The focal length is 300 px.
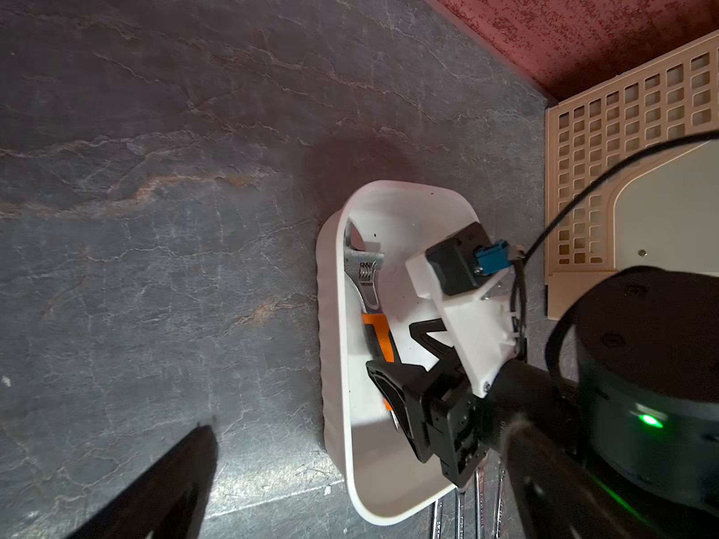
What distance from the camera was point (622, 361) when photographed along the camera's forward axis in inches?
4.49

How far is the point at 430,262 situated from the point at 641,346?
10.7 centimetres

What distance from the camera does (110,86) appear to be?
19.7 centimetres

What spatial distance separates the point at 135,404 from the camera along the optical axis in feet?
0.657

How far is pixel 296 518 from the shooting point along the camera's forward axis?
25.5 cm

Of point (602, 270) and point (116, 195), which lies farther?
point (602, 270)

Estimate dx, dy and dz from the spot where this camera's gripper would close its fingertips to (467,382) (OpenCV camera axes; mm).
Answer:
(70, 20, 102)

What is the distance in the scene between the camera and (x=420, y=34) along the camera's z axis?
1.142 ft

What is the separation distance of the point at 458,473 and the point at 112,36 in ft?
1.166

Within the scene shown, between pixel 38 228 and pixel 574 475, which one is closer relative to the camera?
pixel 574 475

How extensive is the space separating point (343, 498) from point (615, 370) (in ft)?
0.842

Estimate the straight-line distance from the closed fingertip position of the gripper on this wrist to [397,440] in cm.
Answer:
22.9

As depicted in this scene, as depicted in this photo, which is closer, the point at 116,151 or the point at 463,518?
the point at 116,151

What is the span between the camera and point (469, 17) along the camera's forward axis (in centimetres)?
41.3

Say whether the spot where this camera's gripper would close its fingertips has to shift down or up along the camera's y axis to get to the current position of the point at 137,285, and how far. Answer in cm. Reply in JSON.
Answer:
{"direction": "up", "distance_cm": 4.0}

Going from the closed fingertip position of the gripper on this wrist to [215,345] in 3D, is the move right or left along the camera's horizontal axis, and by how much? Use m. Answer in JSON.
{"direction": "left", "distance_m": 0.108}

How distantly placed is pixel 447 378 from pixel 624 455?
0.097 metres

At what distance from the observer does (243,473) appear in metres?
0.234

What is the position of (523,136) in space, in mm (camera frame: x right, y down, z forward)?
(249, -189, 456)

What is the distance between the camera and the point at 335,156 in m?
0.284

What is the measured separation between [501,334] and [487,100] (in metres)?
0.341

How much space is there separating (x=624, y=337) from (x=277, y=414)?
233 millimetres

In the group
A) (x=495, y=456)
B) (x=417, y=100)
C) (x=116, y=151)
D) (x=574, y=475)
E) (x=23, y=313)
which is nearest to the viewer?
(x=574, y=475)

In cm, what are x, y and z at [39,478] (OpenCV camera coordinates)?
(-18.5, 11.3, 17.6)

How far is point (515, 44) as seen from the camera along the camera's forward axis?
45.0 cm

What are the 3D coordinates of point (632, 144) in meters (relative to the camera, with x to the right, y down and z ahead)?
(0.359, -0.154, 0.394)

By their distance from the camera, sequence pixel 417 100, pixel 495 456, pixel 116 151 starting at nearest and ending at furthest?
pixel 116 151
pixel 417 100
pixel 495 456
